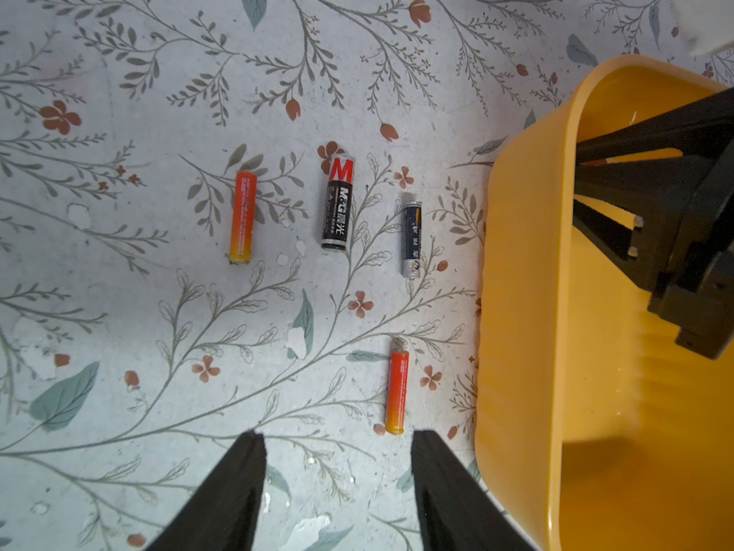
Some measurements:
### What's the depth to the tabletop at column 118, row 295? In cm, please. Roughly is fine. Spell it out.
Fourteen centimetres.

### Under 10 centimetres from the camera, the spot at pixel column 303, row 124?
No.

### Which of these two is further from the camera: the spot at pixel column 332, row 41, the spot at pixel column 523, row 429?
The spot at pixel column 332, row 41.

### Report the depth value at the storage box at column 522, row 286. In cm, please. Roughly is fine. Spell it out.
Sixteen centimetres.

